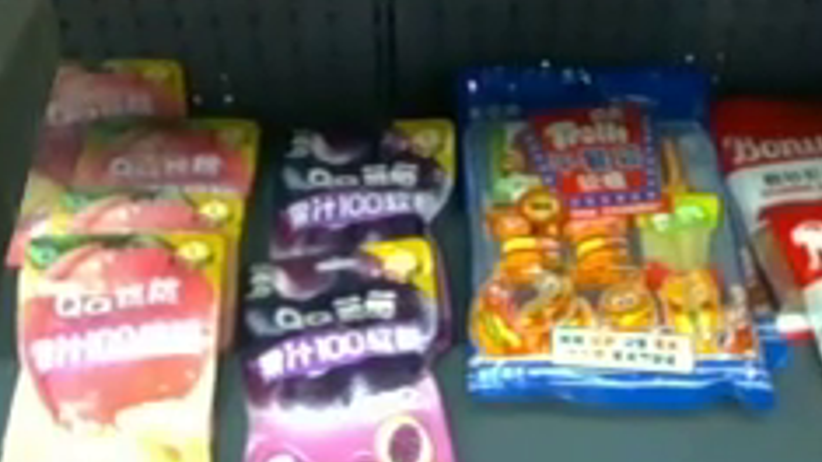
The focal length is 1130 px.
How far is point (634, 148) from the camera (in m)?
0.703
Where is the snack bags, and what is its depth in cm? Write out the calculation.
Pixel: (351, 344)
Edges: (243, 320), (449, 320)
Size in the image = 449 - 243 = 206 px
Physical size ≈ 11.8 cm
Distance = focal length · physical size / size in the image = 1130 · 11.8 / 206 = 64.7 cm
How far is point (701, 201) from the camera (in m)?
0.679
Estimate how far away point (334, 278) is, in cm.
66.4
